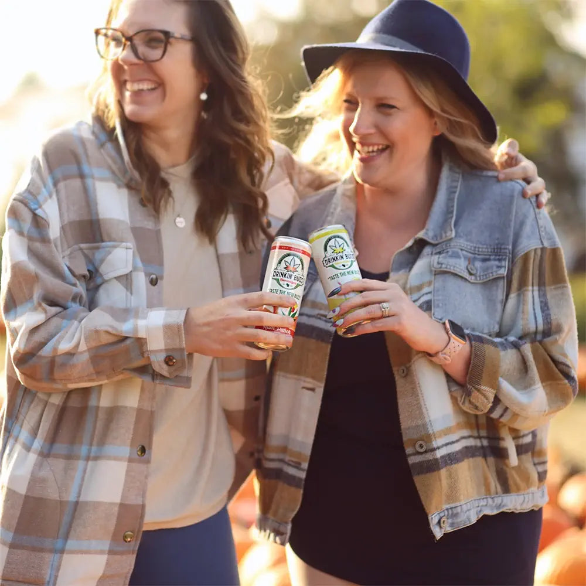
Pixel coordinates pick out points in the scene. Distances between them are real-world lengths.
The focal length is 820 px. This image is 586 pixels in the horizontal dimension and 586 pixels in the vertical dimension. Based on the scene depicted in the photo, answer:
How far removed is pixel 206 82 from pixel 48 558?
1617 mm

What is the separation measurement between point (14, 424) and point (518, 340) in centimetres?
157

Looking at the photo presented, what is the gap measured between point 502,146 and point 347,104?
0.61 m

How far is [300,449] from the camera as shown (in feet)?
8.79

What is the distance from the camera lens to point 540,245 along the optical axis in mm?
2586

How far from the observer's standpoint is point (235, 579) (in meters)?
2.83

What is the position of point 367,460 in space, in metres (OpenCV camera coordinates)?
(0.24, 0.54, 2.62)

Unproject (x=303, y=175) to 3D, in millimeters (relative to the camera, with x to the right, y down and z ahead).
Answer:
(43, -462, 3219)

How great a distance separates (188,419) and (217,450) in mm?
178

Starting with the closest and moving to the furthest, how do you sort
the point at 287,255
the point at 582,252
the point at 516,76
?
the point at 287,255, the point at 516,76, the point at 582,252

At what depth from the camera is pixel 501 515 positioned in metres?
2.56

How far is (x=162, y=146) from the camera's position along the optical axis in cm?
275

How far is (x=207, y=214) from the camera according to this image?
2.72 m

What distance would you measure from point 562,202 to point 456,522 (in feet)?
60.7

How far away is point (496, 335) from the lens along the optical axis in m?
2.61

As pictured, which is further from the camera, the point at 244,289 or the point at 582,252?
the point at 582,252

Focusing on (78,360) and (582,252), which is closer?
(78,360)

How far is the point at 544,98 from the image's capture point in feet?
54.3

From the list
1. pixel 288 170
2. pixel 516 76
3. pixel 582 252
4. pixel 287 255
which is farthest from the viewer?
pixel 582 252

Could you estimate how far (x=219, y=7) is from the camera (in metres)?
2.75

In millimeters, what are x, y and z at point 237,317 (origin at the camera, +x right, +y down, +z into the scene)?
(-151, 67, 2207)

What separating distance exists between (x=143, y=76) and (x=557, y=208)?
17615mm

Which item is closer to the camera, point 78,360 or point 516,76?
point 78,360
